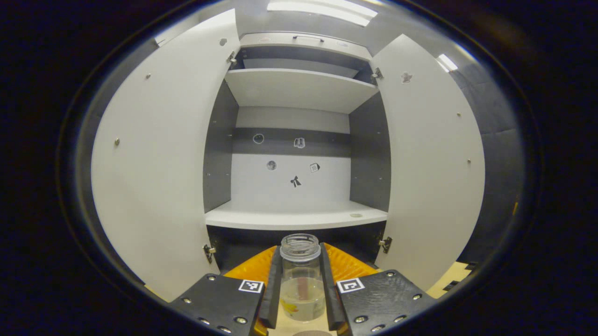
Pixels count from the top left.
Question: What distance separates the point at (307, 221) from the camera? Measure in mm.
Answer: Around 333 mm.

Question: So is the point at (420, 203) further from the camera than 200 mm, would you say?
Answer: Yes

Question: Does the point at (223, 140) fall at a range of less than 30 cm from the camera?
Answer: No

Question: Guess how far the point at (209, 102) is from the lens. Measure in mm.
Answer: Estimated at 280 mm.

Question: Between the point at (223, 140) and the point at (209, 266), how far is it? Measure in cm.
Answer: 42.7 cm

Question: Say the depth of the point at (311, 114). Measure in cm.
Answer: Roughly 59.9 cm from the viewpoint.

